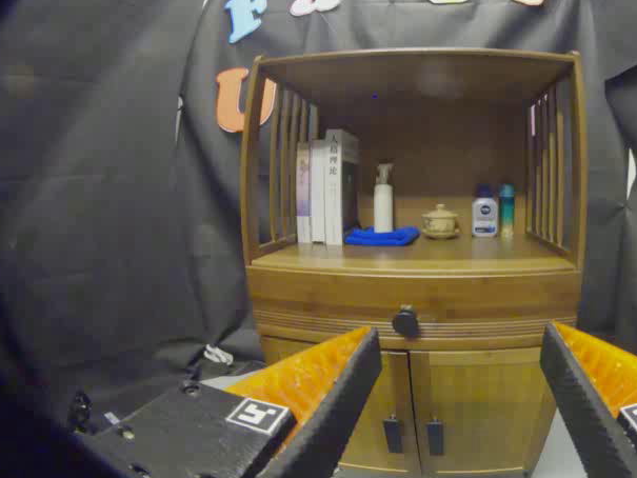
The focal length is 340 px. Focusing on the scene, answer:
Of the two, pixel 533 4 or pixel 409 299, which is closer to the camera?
pixel 409 299

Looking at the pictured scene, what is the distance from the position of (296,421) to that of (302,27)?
4.802 ft

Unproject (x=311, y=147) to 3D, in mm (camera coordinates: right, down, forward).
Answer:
(-24, -222, 724)

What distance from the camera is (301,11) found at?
1138 millimetres

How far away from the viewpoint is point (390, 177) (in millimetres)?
812

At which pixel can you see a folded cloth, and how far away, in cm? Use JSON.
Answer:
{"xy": [381, 239], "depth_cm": 72.0}

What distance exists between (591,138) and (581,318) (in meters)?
0.754

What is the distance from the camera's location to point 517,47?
34.28 inches

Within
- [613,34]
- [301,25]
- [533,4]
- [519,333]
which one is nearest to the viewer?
[519,333]

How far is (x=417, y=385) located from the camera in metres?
0.528

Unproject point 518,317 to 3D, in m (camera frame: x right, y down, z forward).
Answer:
(0.295, 0.151, 0.449)

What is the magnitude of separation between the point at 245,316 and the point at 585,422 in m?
1.440

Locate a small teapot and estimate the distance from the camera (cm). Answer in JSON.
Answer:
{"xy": [441, 222], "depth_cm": 71.7}

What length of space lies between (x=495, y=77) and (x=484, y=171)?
0.296 metres

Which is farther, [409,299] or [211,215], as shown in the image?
[211,215]

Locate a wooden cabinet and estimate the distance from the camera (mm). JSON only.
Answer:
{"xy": [416, 292], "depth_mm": 498}

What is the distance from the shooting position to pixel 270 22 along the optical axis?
1.182 m

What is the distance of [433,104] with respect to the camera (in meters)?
0.721

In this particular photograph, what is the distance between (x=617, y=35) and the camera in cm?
56.3

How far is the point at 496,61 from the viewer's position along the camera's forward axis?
424 mm
